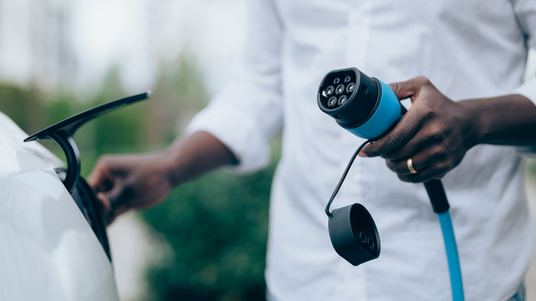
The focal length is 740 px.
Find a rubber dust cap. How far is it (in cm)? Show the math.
Pixel: (354, 234)
Endpoints: (341, 207), (366, 261)
Apparent size = sqrt((366 - 341)^2 + (261 - 207)^2) = 60 px
Actual size ≈ 7.2 cm
Distance from the camera = focal length * actual size / apparent size = 740 * 7.2 / 60 = 88.8 cm
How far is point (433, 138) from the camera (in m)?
0.876
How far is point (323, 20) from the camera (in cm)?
114.4
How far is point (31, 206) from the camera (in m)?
0.800
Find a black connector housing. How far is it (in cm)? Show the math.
Pixel: (353, 96)
Endpoints: (318, 88), (378, 104)
Apparent size = sqrt((378 - 318)^2 + (104 - 88)^2) = 62 px
Actual size ≈ 7.2 cm
Distance from the camera = focal length * actual size / apparent size = 740 * 7.2 / 62 = 85.9 cm
